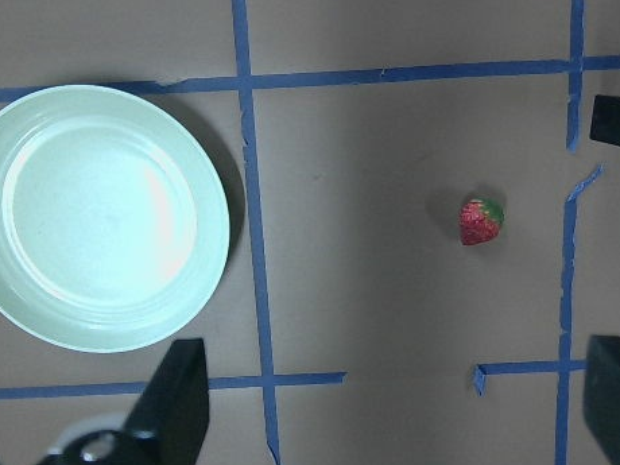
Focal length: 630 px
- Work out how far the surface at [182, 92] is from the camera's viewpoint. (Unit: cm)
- 45.4 cm
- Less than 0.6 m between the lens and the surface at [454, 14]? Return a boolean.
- True
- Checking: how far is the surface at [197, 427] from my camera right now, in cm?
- 14.0 cm
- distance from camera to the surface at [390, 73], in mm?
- 443 mm
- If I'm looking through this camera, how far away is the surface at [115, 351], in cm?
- 48.7 cm
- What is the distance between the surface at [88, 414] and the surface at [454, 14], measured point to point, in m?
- 0.425 m
